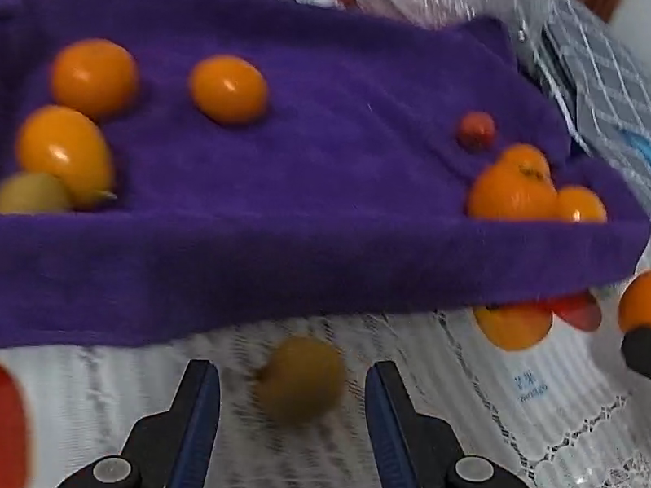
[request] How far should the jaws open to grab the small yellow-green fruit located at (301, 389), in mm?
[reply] 23 mm
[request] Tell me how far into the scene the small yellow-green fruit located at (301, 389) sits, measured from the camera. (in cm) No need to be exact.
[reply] 13 cm
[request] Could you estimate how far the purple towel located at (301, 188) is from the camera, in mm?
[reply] 211 mm
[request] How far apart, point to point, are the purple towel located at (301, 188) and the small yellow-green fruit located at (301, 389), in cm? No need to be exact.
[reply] 10 cm
